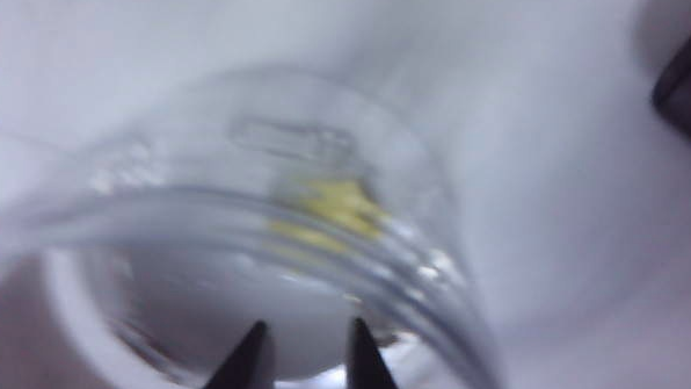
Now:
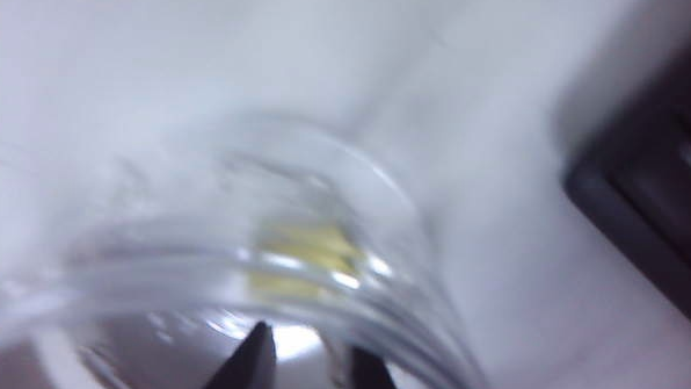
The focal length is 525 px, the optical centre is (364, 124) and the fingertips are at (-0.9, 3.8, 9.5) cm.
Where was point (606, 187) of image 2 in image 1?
out of view
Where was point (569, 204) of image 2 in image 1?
[656, 120]
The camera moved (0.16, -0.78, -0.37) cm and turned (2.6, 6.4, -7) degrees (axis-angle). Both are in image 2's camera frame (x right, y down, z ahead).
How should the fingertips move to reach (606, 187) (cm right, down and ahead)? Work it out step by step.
Match in image 1: out of view, so can't triangulate
Depth ≈ 12.0 cm
Right of the camera = (x - centre x) * depth / focal length = (606 - 364) * 12.0 / 525 = 5.5 cm
Down from the camera = (y - centre y) * depth / focal length = (187 - 124) * 12.0 / 525 = 1.4 cm
Offset = (right, down, depth) - fingertips = (5.5, 1.4, 12.0) - (-0.9, 3.8, 9.5) = (6.4, -2.4, 2.5) cm
Between the fingers? no
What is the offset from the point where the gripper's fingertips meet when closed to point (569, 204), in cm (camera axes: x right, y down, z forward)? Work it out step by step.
Match in image 1: (656, 120)
Lens distortion: small
Corrected for the turn = (656, 120) rotated by (-2.6, -6.4, 7) degrees = (581, 174)
Disparity in y = 174 - 204 = -30 px
Pixels from centre = 174 - 124 = 50 px
Depth = (focal length * move down - pixels from centre * move ahead) / disparity = (525 * (-0.78) - 50 * (-0.37)) / (-30) = (-409.5 - (-18.5)) / (-30) = -391 / (-30) = 13.0 cm
Right of the camera = (x - centre x) * depth / focal length = (569 - 364) * 13.0 / 525 = 5.1 cm
Down from the camera = (y - centre y) * depth / focal length = (204 - 124) * 13.0 / 525 = 2.0 cm
Offset = (right, down, depth) - fingertips = (5.1, 2.0, 13.0) - (-0.9, 3.8, 9.5) = (6.0, -1.8, 3.5) cm
Between the fingers? no
